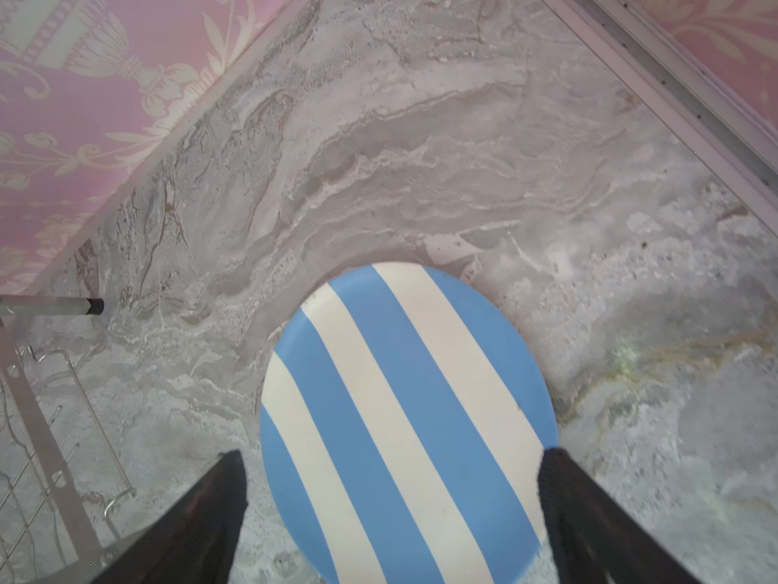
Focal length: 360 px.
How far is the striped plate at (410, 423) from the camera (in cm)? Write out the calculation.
True size ≈ 20.5 cm
Opposite edges: (261, 427), (555, 427)
Size in the image = 555 - 261 = 294 px
Distance from the camera = focal length × true size / size in the image = 360 × 20.5 / 294 = 25.1 cm
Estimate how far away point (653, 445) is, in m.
0.189
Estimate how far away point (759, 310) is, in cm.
18.0
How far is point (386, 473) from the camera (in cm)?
23.8
